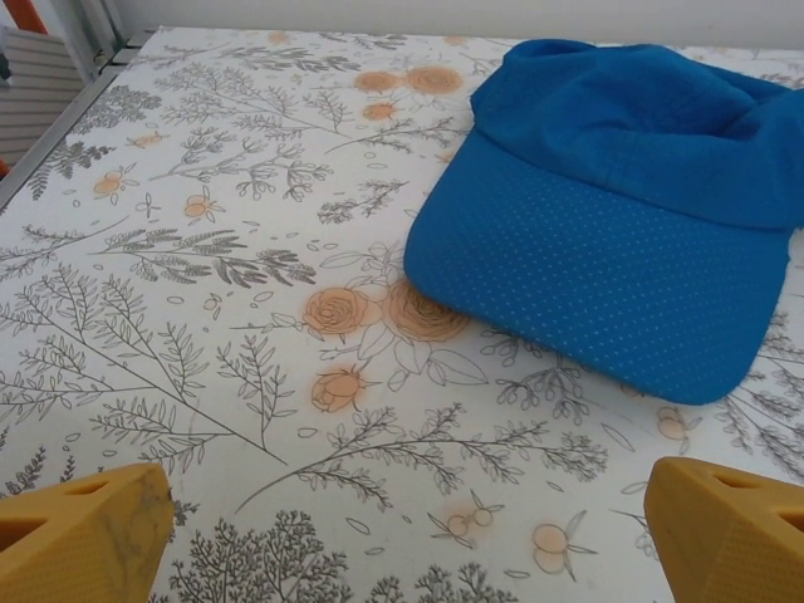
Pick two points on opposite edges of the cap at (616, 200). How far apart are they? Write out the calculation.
True size ≈ 16.3 cm
Edge pixels: (463, 143), (785, 264)
Size in pixels = sqrt((785 - 463)^2 + (264 - 143)^2) = 344 px
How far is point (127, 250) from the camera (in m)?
0.245
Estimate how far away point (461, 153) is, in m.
0.268
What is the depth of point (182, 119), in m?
0.317
